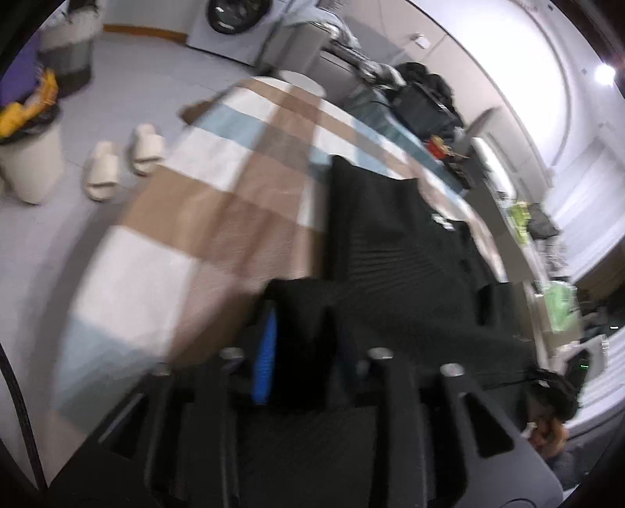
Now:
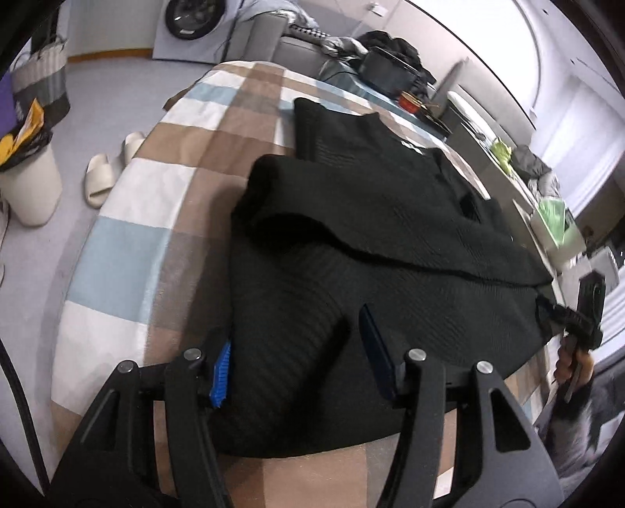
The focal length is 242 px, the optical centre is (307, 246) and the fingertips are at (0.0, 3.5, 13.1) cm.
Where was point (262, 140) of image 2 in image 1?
[285, 218]
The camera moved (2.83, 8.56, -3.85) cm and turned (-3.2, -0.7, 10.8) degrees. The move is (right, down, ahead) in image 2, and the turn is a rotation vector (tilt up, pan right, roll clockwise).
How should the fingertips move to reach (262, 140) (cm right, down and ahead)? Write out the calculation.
In image 1: (285, 218)
Lens distortion: too large to triangulate
Estimated depth ≈ 25.2 cm
Right of the camera ≈ -5.1 cm
Down from the camera ≈ -12.0 cm
Offset = (right, down, depth) - fingertips = (-5.1, -12.0, 25.2) - (0.0, 3.5, 13.1) = (-5.1, -15.5, 12.1) cm
Would the fingertips close on that exact spot? no
